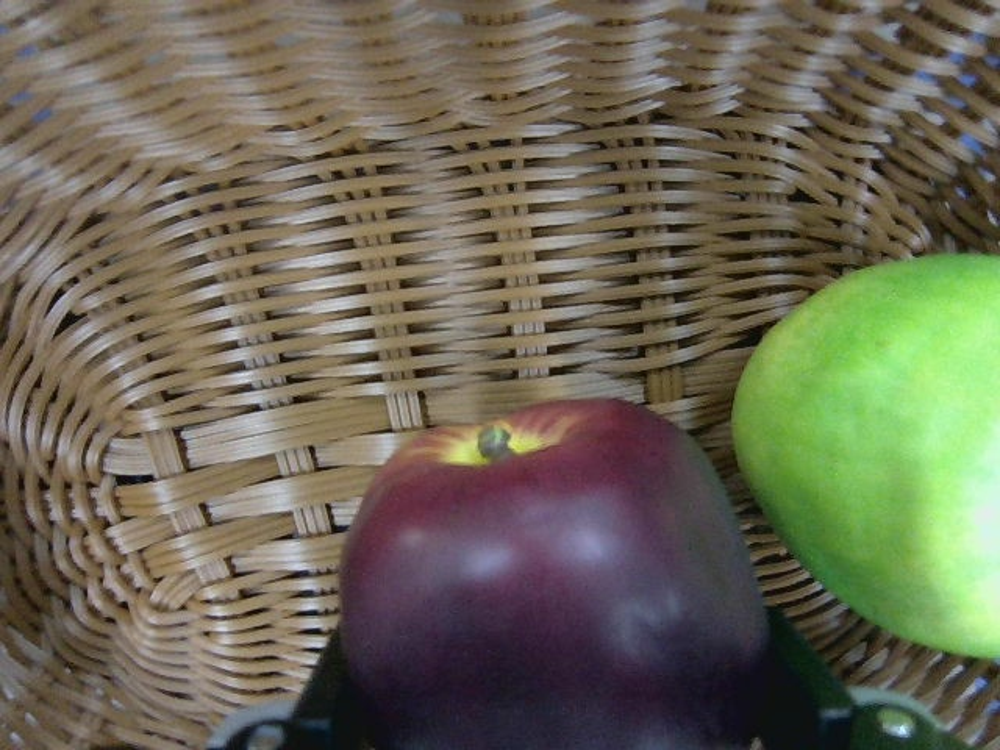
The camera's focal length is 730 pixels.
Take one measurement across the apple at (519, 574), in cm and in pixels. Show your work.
Real size: about 7.6 cm
Opposite edges: (341, 574), (752, 574)
Apparent size = 752 - 341 = 411 px
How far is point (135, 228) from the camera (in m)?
0.177
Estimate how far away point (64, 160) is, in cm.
15.6
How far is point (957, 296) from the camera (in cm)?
13.6
